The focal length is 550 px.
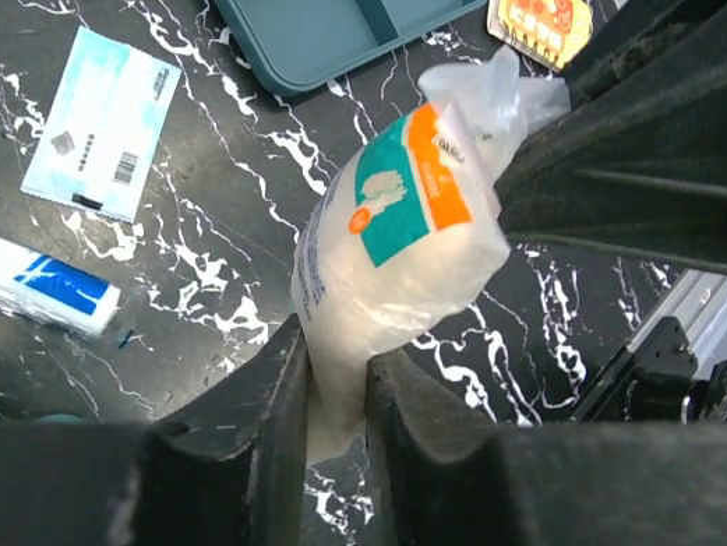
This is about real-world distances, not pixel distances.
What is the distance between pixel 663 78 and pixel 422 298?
67 mm

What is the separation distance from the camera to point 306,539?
0.358 m

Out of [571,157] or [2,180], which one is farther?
[2,180]

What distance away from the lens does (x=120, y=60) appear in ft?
1.012

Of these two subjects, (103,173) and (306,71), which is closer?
(103,173)

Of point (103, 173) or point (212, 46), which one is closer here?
point (103, 173)

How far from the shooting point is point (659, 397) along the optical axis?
0.487m

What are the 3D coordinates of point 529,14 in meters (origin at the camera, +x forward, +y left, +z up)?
(0.469, -0.143, 0.223)

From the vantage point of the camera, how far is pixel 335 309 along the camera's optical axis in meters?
0.115

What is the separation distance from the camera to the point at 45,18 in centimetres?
29.2

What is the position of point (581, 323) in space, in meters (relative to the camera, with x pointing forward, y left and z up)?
(0.500, -0.196, -0.045)

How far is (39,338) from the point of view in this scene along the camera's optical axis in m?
0.285

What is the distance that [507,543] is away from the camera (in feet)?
0.102

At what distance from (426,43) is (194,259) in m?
0.249

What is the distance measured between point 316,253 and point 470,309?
1.086 ft

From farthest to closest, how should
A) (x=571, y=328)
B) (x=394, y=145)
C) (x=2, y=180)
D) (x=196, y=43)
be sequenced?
1. (x=571, y=328)
2. (x=196, y=43)
3. (x=2, y=180)
4. (x=394, y=145)

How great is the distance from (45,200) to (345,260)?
247 millimetres

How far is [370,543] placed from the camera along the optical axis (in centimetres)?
38.1

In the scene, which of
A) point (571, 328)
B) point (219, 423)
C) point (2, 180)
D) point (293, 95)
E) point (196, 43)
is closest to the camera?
point (219, 423)

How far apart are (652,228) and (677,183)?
1.9 centimetres

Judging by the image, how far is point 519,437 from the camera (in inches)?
1.34

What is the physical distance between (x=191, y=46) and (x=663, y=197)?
0.963 ft

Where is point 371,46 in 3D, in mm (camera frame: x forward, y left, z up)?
(397, -6, 166)
